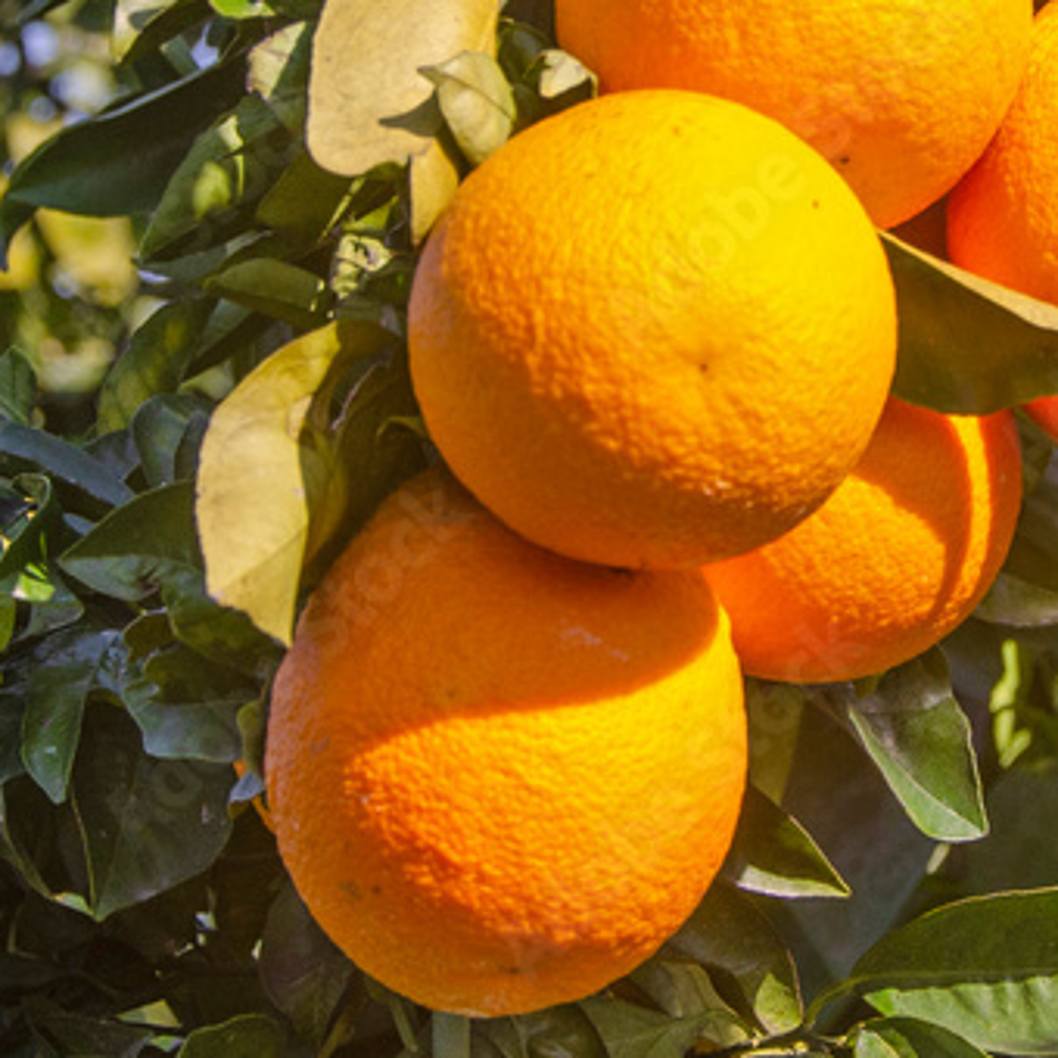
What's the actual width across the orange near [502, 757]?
79 millimetres.

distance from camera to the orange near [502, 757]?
500 millimetres.

